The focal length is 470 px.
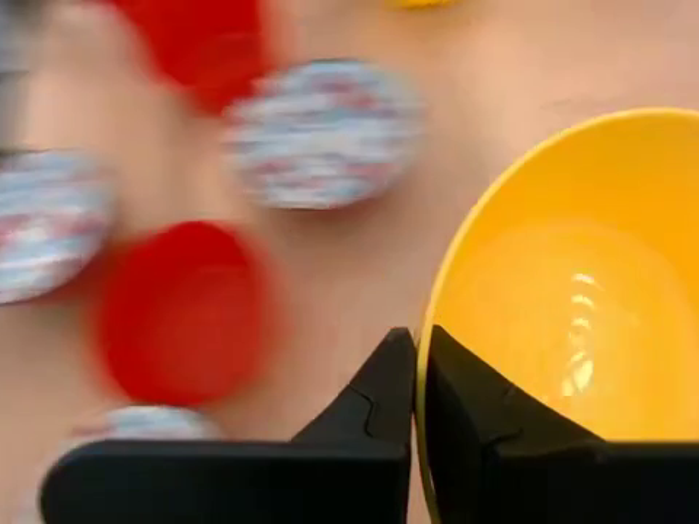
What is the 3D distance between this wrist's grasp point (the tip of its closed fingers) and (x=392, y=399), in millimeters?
40

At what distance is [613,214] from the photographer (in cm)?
13.3

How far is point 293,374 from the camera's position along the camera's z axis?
29.9 centimetres

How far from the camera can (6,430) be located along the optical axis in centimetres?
32.2

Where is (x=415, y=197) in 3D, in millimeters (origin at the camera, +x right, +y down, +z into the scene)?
(47, -46, 333)

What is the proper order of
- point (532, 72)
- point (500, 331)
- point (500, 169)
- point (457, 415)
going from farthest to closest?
point (532, 72) → point (500, 169) → point (500, 331) → point (457, 415)

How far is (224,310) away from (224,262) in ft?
0.11

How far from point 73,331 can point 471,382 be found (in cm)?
34.8

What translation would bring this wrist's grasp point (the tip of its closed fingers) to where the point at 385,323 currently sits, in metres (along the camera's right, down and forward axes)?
(0.009, 0.020, 0.191)

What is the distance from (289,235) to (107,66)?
0.28 meters

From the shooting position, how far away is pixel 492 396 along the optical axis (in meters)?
0.07

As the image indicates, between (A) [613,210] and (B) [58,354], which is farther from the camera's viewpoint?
(B) [58,354]

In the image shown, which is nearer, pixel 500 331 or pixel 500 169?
pixel 500 331

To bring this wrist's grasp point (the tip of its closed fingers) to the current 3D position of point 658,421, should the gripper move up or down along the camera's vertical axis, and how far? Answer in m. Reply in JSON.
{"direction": "down", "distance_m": 0.027}

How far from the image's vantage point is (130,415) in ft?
0.85

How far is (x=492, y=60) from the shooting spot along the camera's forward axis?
0.37 m

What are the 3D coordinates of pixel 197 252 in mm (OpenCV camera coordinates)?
(-105, -6, 329)

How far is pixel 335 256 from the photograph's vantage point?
32.6cm

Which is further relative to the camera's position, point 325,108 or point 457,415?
point 325,108

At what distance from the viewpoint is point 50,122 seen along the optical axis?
44.0 centimetres

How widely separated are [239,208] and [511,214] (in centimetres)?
26.7

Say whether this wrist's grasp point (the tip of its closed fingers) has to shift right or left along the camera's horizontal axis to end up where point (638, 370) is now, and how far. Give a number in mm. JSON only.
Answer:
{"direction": "right", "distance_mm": 71}

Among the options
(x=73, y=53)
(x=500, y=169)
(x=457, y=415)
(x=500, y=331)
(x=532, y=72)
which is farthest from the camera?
(x=73, y=53)

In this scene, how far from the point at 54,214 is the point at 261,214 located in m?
0.16

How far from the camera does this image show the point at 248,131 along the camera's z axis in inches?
12.87

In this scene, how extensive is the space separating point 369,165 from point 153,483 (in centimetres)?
31.0

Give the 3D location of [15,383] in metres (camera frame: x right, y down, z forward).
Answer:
(-0.235, 0.086, 0.336)
